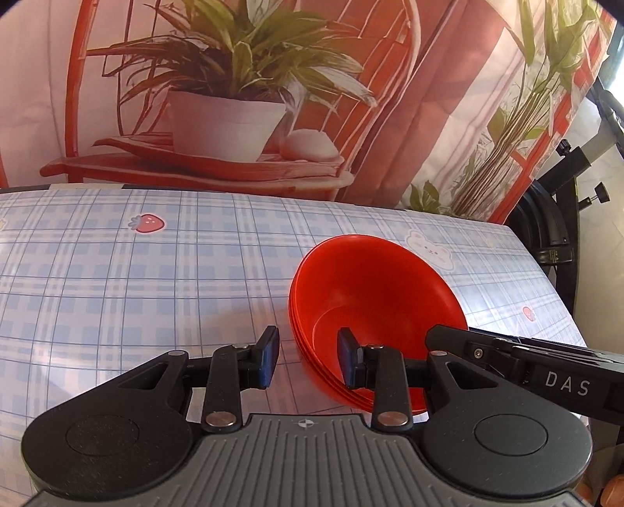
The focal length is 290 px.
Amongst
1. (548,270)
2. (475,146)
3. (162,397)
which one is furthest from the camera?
(548,270)

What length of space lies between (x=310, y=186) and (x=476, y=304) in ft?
0.946

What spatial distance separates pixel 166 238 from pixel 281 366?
0.133 meters

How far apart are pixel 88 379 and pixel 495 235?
557 millimetres

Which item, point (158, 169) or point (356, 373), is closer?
point (356, 373)

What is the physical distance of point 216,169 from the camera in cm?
35.2

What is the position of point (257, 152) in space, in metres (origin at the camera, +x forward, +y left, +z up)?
(0.353, 0.062, 0.143)

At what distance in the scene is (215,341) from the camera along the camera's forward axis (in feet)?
0.568

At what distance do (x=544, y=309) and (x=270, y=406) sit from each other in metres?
0.424

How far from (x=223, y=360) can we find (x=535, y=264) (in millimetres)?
567

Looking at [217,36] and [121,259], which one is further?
[217,36]

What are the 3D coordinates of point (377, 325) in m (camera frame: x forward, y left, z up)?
(0.197, -0.050, -0.043)

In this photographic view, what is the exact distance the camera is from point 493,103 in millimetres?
369

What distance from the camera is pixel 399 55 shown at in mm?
286

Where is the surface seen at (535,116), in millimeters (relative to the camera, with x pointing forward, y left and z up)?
(390, -459, 296)

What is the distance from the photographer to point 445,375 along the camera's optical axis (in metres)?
0.076

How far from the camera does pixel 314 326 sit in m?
0.182

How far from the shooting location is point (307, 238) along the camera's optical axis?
0.871 ft

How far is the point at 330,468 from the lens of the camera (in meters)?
0.045

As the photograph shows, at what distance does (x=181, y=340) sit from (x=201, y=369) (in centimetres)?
9.2

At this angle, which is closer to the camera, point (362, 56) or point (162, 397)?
point (162, 397)

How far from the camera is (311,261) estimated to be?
0.531 ft

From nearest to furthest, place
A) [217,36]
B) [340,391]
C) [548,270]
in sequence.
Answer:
[340,391] → [217,36] → [548,270]
